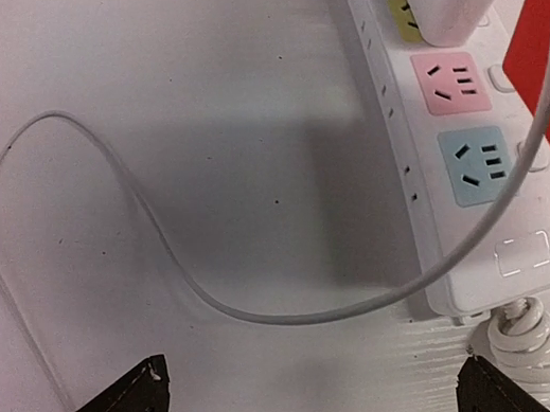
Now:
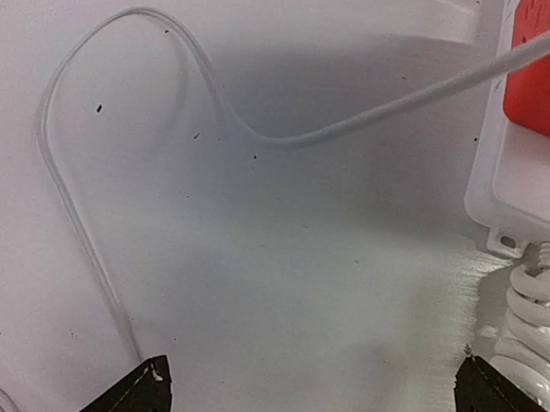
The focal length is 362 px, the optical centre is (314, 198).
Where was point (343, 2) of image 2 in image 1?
[158, 93]
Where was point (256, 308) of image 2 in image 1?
hidden
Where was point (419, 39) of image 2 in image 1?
[222, 116]
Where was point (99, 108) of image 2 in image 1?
out of view
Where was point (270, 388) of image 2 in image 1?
out of view
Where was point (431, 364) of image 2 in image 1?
[272, 400]
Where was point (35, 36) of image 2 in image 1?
out of view
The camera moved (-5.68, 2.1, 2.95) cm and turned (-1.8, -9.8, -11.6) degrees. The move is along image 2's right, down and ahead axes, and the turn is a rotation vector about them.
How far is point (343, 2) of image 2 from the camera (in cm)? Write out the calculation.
Same point in image 1: (158, 93)
Lens distortion: too large to triangulate
Estimated depth ≈ 16.6 cm
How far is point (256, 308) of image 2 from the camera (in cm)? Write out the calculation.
Same point in image 1: hidden, so can't triangulate
Estimated depth ≈ 13.7 cm
